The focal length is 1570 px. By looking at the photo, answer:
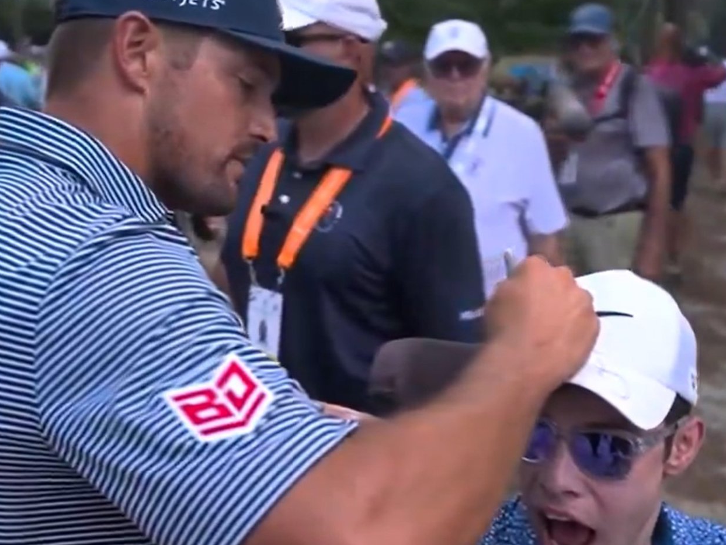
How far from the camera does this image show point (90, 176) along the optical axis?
1.78 m

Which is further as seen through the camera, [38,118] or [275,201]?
[275,201]

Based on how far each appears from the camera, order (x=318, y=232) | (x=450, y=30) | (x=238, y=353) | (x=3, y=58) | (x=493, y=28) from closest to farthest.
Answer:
1. (x=238, y=353)
2. (x=318, y=232)
3. (x=450, y=30)
4. (x=3, y=58)
5. (x=493, y=28)

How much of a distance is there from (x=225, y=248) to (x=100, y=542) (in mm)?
2226

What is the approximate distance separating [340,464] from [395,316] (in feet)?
6.41

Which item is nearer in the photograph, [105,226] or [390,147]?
[105,226]

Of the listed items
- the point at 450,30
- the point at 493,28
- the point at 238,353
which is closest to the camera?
the point at 238,353

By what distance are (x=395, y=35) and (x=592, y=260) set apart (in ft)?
46.4

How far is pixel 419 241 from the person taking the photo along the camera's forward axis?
339 centimetres

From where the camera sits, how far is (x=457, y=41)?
5.61 meters

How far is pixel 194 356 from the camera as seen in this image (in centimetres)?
155

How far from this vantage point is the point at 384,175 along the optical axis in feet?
11.4

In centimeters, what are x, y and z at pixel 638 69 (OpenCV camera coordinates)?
(124, -91, 702)

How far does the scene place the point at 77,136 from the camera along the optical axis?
1.80 m

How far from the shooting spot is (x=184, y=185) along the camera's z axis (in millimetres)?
1874

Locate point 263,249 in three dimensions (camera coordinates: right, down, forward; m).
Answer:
(-0.23, -0.05, 3.63)

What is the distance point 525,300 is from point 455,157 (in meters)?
3.31

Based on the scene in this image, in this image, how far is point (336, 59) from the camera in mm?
3676

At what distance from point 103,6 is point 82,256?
39cm

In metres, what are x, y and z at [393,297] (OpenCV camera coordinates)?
(0.07, 0.06, 3.46)

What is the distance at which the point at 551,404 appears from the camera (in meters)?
2.11

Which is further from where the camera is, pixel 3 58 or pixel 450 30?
pixel 3 58

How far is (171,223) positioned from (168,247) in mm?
285
